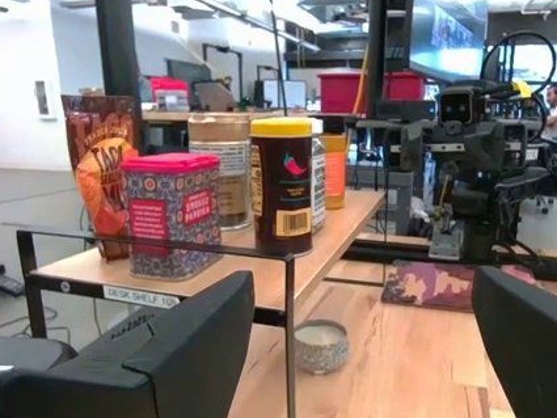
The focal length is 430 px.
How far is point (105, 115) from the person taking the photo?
13.32 inches

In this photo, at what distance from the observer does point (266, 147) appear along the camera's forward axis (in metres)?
0.32

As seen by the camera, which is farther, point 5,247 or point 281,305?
point 5,247

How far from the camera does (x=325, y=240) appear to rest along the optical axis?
385 millimetres

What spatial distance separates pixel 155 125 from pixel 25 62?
268.6 cm

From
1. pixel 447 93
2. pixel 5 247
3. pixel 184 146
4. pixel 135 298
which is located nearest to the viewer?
pixel 135 298

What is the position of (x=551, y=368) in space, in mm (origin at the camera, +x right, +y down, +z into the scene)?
(49, 29, 71)

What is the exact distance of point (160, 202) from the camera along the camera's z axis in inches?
11.32

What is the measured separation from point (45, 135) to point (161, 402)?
6.26 m

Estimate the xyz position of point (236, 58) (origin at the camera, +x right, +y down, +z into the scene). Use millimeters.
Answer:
(-487, -1805, 5204)

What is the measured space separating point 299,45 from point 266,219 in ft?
15.96

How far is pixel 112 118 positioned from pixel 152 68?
17.093 feet

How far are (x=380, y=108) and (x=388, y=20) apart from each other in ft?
0.81

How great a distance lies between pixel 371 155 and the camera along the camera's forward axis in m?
1.18

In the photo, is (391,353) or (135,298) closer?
(135,298)

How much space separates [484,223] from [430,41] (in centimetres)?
56.6

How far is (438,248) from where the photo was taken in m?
0.73

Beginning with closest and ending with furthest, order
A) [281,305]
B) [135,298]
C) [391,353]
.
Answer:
[281,305] → [135,298] → [391,353]

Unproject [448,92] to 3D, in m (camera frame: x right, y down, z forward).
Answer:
(0.233, -0.160, 0.559)

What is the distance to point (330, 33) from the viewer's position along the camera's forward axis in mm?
4825

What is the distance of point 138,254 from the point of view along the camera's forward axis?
0.30 m

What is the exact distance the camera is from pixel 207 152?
402 millimetres

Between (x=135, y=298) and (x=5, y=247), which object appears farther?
(x=5, y=247)
